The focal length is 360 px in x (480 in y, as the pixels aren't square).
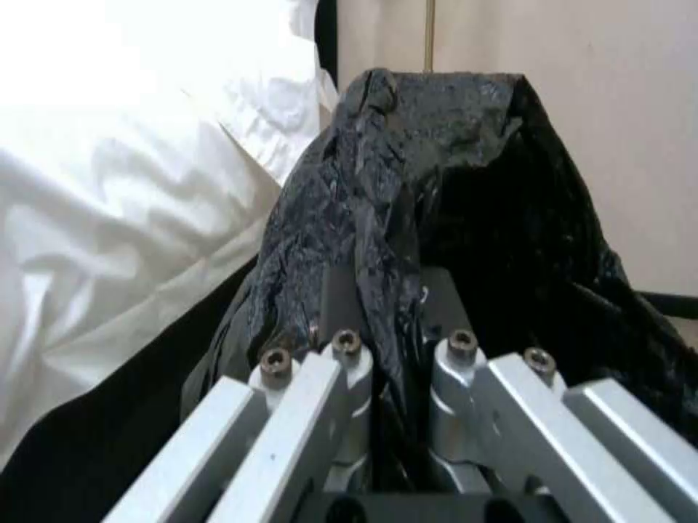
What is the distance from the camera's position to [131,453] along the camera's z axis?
414 mm

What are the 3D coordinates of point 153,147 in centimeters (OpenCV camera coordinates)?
(-20.6, -9.1, 37.5)

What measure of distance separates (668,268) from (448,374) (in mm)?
1213

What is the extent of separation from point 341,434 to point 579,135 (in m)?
1.085

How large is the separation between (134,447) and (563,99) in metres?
1.079

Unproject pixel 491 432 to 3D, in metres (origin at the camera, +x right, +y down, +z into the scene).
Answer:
(0.036, 0.032, 0.088)

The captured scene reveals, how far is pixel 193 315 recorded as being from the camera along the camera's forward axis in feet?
1.596

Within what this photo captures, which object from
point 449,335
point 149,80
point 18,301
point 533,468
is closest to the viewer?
point 533,468

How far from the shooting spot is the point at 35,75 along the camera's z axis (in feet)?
0.959

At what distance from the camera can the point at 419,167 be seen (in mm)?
141

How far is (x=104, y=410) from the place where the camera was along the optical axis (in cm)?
37.1

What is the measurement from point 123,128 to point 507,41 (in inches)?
36.51

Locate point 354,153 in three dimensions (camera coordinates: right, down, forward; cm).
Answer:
(0.3, -3.3, 14.6)

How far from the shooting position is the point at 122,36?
411 millimetres

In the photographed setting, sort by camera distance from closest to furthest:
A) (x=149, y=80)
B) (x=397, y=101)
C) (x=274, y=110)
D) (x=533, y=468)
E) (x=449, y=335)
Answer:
(x=533, y=468), (x=449, y=335), (x=397, y=101), (x=149, y=80), (x=274, y=110)

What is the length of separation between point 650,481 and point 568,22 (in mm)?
1060

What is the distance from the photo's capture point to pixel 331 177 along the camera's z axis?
0.146 meters

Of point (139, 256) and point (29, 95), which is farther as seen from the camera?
point (139, 256)

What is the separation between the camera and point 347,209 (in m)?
0.139

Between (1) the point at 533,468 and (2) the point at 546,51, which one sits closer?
(1) the point at 533,468

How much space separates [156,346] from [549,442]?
451mm

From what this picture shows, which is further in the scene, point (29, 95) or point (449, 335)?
point (29, 95)

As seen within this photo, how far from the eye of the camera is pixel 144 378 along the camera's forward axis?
1.367ft
